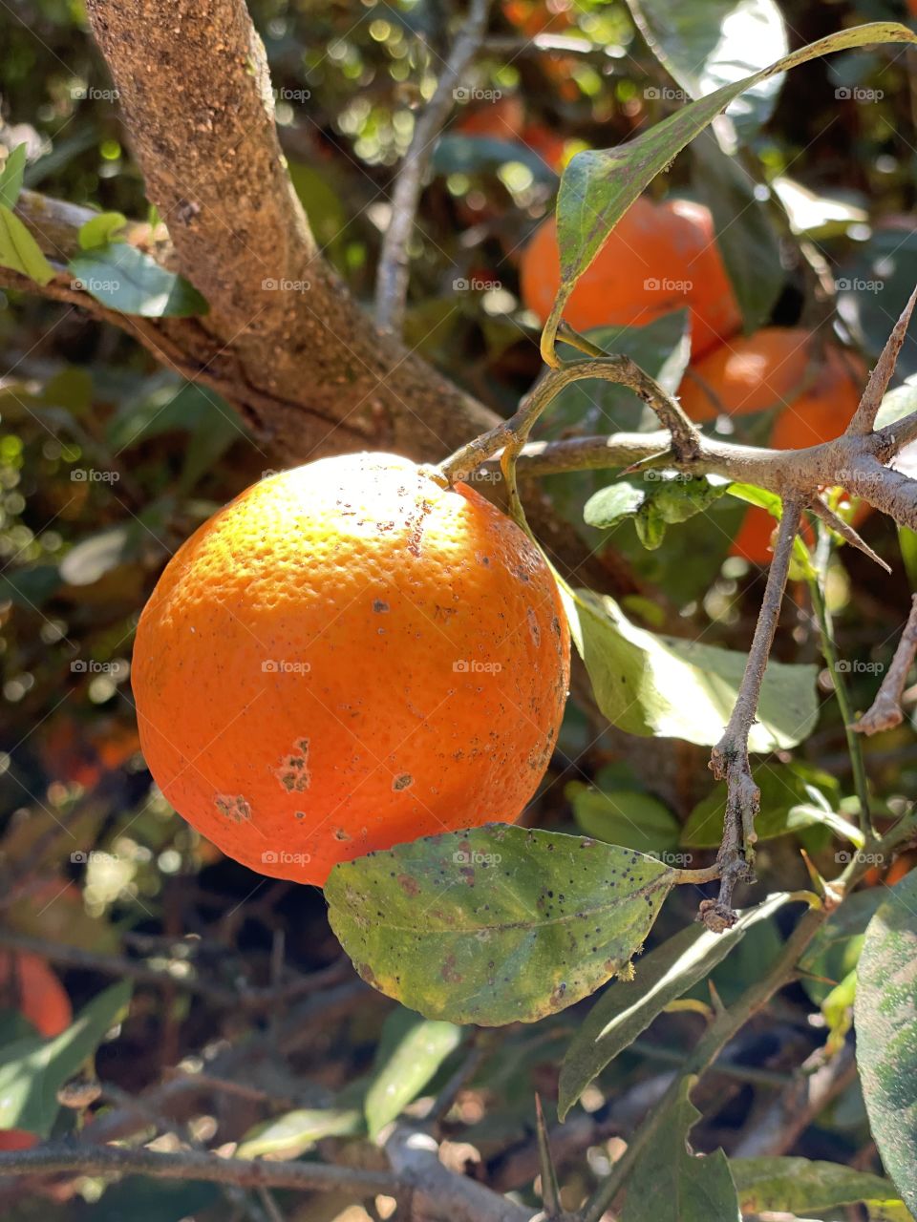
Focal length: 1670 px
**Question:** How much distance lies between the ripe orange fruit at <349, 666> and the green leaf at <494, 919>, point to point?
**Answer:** 4.8 cm

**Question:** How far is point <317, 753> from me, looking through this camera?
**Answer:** 27.6 cm

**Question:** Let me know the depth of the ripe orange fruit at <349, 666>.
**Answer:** 27.4 cm

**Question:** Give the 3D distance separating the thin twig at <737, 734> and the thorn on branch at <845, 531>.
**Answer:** 5.1 cm

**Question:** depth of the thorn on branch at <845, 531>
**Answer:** 28.7 cm

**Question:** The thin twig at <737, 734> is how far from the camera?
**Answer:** 25.7 cm

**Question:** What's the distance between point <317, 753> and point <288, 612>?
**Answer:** 2.4 cm

